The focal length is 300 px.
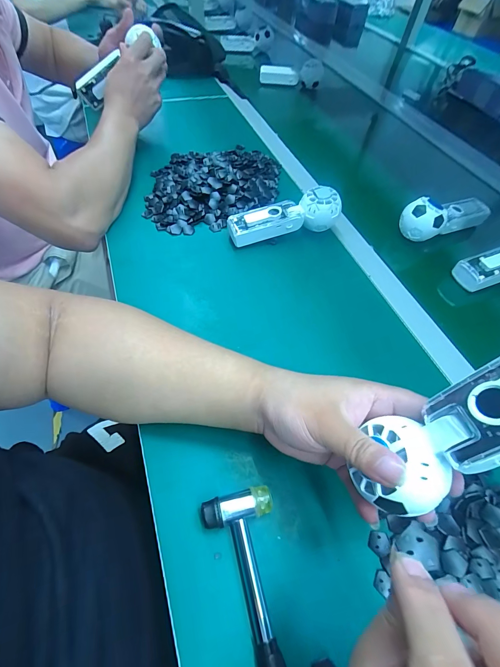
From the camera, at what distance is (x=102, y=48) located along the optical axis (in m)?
0.571

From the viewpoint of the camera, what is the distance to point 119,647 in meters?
0.218

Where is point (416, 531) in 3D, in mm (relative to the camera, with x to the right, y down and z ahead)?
(83, 99, 149)

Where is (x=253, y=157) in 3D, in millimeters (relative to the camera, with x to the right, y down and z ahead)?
(6, -328, 580)

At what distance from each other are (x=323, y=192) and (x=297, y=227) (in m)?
0.061

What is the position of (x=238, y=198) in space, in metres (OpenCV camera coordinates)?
(-0.020, -0.224, 0.514)

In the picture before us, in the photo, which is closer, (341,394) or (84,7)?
(341,394)

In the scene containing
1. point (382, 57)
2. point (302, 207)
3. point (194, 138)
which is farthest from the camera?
point (382, 57)

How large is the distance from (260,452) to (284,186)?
0.470 m

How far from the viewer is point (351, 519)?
0.255 m

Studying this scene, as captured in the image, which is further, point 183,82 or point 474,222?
point 183,82

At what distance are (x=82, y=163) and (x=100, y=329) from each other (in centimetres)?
28.6

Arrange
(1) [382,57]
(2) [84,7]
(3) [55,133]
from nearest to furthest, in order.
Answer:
(2) [84,7] < (3) [55,133] < (1) [382,57]

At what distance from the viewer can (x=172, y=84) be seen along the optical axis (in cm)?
77.7

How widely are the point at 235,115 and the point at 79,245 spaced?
0.581 metres

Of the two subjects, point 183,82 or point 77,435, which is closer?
point 77,435

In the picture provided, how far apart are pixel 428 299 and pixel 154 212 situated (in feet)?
1.613

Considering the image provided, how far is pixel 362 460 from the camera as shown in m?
0.191

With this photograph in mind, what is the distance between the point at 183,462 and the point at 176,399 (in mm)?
72

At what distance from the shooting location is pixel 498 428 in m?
0.169

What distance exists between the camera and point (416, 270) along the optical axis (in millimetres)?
544

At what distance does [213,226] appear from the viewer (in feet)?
1.596

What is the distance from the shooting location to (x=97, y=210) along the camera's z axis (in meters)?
0.431
